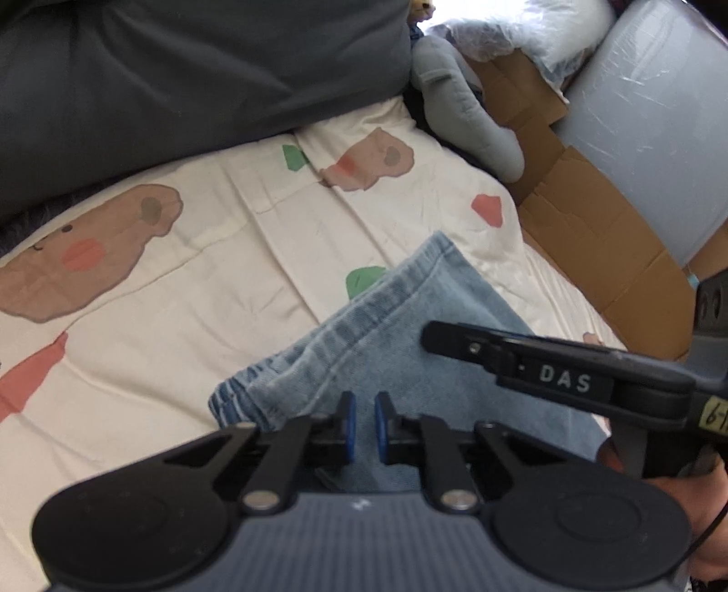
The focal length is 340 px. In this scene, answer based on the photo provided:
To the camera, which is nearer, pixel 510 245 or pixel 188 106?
pixel 188 106

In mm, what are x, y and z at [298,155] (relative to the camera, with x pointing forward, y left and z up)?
(371, 78, 200)

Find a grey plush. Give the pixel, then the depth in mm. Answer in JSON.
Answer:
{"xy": [464, 119], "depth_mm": 426}

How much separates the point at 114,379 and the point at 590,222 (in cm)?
79.5

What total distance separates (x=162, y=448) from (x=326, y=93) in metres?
0.418

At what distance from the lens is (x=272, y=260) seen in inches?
10.56

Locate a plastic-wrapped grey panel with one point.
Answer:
(660, 137)

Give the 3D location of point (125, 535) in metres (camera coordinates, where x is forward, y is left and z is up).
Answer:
(0.038, 0.042, -0.039)

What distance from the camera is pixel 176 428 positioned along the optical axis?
0.554 feet

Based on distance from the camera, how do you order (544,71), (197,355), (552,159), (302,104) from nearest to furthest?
(197,355) → (302,104) → (544,71) → (552,159)

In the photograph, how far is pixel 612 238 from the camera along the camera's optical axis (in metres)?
0.540

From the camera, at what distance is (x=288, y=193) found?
32.8 centimetres

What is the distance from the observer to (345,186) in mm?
366

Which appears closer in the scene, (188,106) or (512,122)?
(188,106)

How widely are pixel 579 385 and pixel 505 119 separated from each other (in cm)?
68.1

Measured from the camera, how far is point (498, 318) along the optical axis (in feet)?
0.778

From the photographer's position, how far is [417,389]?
0.598 feet

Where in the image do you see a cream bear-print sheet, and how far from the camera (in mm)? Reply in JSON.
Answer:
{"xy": [205, 273], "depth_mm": 236}

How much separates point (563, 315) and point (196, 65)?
0.580 meters

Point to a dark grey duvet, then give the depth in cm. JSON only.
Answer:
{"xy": [182, 68], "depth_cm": 21.3}

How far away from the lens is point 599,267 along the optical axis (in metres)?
0.582
